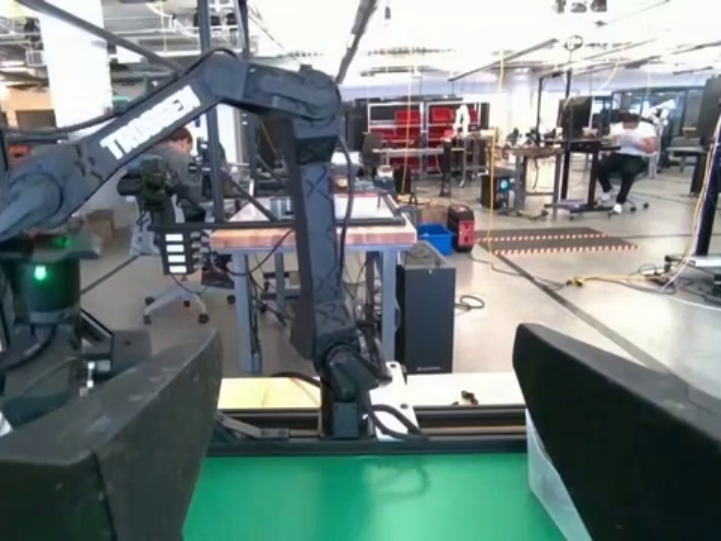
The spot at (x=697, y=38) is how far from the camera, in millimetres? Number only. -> 4836
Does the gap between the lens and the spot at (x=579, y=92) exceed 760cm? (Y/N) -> N
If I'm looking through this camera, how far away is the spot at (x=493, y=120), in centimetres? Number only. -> 510.9
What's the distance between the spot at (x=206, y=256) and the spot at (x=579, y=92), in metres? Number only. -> 4.539
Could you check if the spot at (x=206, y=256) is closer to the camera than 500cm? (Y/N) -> Y
